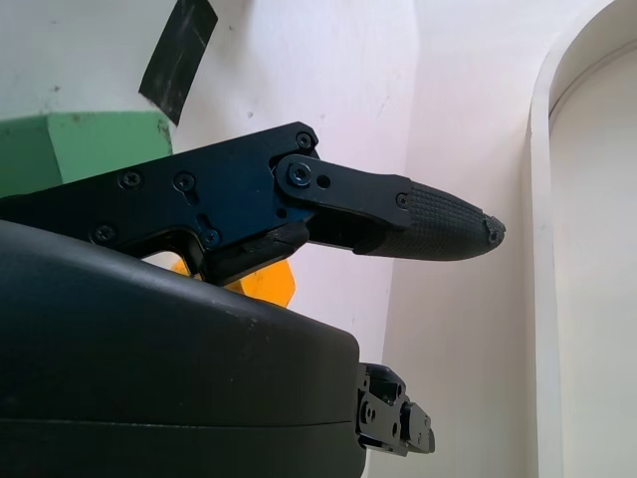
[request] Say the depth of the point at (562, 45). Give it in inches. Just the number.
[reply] 33.3
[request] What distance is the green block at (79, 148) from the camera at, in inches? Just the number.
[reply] 5.0
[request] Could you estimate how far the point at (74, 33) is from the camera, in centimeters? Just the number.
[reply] 16.2
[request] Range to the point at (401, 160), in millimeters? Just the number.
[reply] 799
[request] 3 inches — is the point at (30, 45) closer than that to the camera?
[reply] No.
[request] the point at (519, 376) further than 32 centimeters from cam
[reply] Yes.
